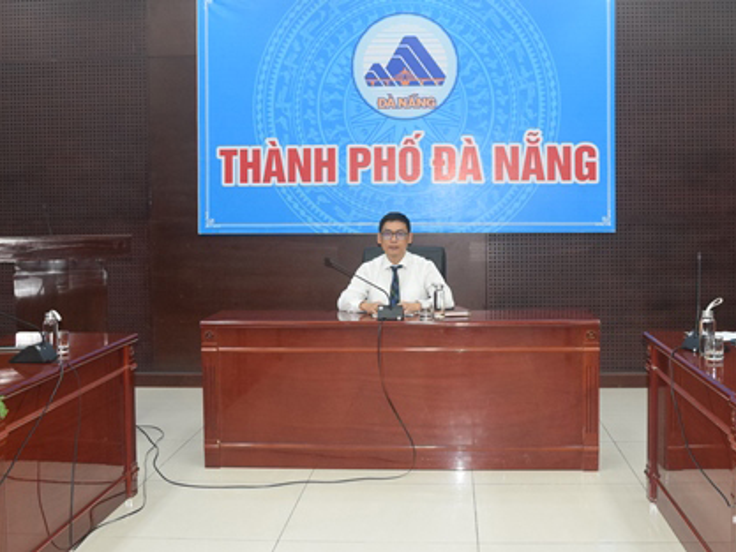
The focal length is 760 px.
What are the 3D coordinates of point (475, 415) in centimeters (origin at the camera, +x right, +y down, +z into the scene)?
(49, 63, 338)

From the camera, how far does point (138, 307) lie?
5.36 meters

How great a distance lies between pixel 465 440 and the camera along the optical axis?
340 centimetres

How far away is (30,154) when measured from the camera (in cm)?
537

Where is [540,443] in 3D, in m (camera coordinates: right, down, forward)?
(0.78, 0.76, 3.37)

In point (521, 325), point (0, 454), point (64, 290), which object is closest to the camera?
point (0, 454)

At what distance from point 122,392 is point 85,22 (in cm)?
322

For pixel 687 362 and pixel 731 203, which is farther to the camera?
pixel 731 203

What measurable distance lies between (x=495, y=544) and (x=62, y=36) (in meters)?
4.49

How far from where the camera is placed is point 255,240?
5214 mm

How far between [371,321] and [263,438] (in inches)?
28.7

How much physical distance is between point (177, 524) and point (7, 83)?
3.77 m

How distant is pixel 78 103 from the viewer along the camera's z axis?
17.4ft

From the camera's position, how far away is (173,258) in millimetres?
5313

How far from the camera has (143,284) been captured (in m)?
5.36

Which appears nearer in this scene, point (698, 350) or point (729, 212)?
point (698, 350)

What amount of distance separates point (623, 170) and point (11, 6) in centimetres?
433

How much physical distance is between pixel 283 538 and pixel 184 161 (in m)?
3.16

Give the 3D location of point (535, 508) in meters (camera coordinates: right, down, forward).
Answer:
(0.67, 0.93, 2.97)

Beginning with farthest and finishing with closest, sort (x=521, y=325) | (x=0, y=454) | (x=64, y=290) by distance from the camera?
(x=64, y=290), (x=521, y=325), (x=0, y=454)

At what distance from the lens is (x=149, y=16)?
17.1ft

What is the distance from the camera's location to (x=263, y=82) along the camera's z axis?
5093 mm

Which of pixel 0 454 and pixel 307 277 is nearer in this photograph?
pixel 0 454
